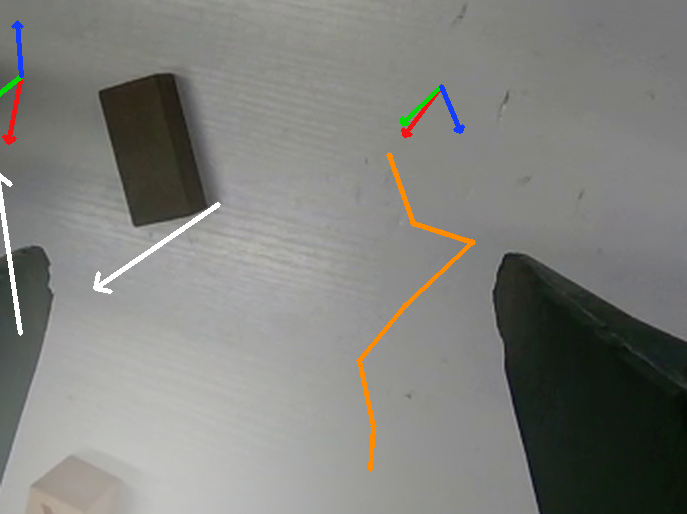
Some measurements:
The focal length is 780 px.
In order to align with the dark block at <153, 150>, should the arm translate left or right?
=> left
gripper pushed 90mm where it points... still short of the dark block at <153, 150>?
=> yes
